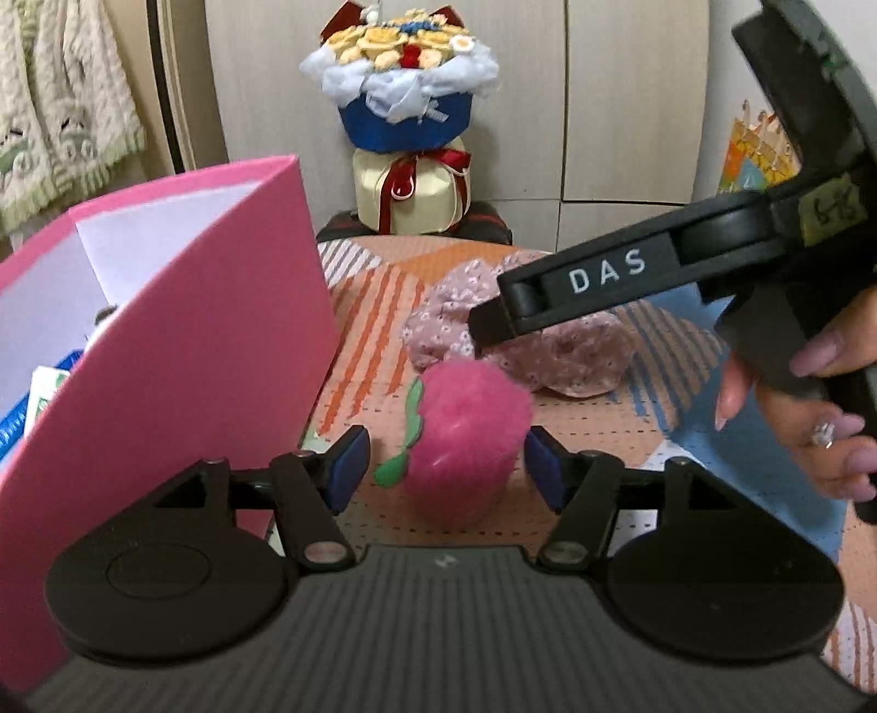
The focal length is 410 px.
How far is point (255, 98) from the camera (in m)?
0.652
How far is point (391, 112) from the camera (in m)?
0.452
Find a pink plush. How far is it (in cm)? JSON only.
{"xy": [476, 414], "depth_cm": 13.6}
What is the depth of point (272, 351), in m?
0.155
